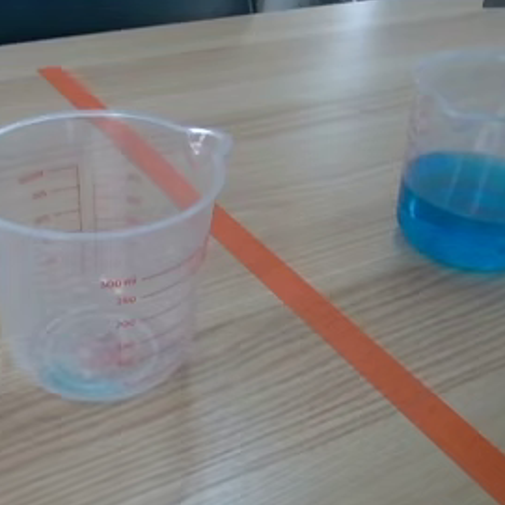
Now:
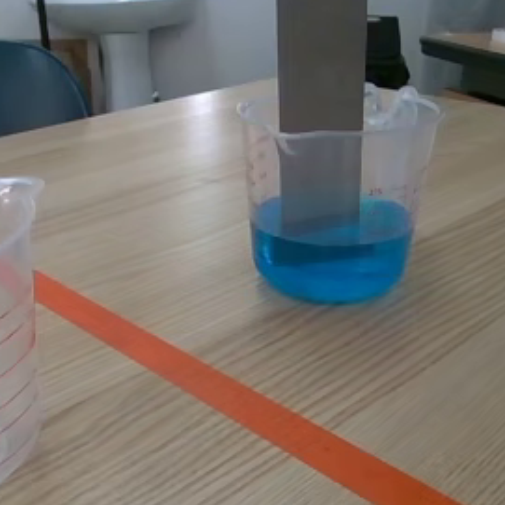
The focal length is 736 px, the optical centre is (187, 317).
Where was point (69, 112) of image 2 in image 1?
[236, 5]
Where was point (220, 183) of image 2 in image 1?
[377, 114]
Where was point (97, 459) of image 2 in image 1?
[233, 379]
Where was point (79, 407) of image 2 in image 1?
[221, 328]
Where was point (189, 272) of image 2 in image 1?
[332, 210]
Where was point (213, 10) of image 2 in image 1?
out of view
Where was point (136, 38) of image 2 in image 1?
out of view
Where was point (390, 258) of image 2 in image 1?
out of view
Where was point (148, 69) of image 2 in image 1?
out of view
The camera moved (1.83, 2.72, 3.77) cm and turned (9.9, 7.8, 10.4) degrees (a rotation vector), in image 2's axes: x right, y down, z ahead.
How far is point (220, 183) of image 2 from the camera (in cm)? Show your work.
In image 1: (377, 114)
Lens distortion: small
Corrected for the turn = (377, 114) rotated by (-9.9, -7.8, -10.4) degrees = (243, 228)
Disparity in y = 228 - 183 = 45 px
Pixels from centre = 228 - 317 = -89 px
Depth = (focal length * move down - pixels from centre * move ahead) / disparity = (736 * 2.72 - (-89) * 3.77) / 45 = (2001.92 - (-335.53)) / 45 = 2337.45 / 45 = 51.9 cm
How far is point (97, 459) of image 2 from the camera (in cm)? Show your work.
In image 1: (233, 379)
Lens distortion: small
Corrected for the turn = (233, 379) rotated by (-9.9, -7.8, -10.4) degrees = (155, 509)
Disparity in x = 155 - 97 = 58 px
Pixels from centre = 155 - 187 = -32 px
Depth = (focal length * move right - pixels from centre * move ahead) / disparity = (736 * 1.83 - (-32) * 3.77) / 58 = (1346.88 - (-120.64)) / 58 = 1467.52 / 58 = 25.3 cm
